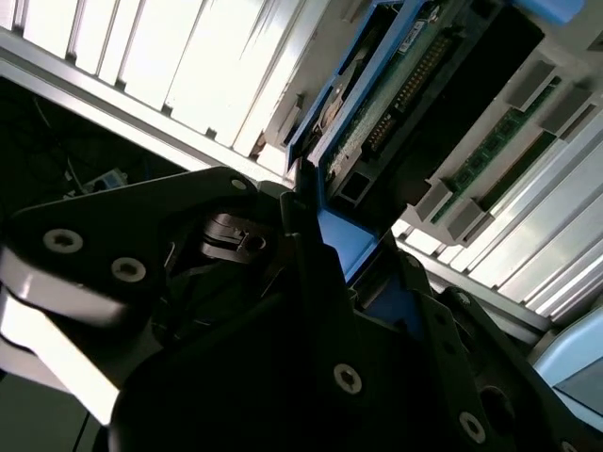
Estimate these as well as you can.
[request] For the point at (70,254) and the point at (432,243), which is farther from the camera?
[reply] the point at (432,243)
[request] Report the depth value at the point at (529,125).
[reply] 291mm
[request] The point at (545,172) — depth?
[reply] 322mm
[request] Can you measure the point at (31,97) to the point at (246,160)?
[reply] 1158mm
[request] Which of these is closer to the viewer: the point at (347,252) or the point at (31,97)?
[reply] the point at (347,252)
